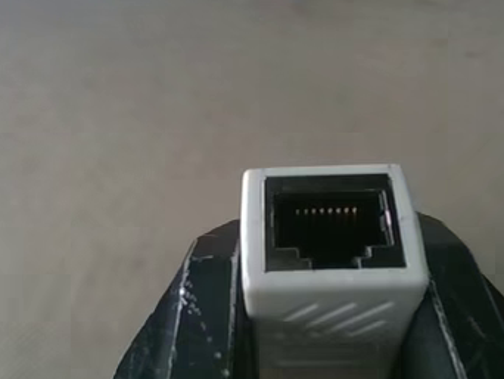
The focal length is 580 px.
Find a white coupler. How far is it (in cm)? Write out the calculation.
Location: (332, 300)
Edge pixels: (242, 285), (429, 278)
Size in the image = √((429 − 242)² + (285 − 278)²) = 187 px
Physical size ≈ 2.1 cm
Distance = focal length × physical size / size in the image = 580 × 2.1 / 187 = 6.5 cm
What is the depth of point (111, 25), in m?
0.155
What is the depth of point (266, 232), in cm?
7.3
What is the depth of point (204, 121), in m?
0.132
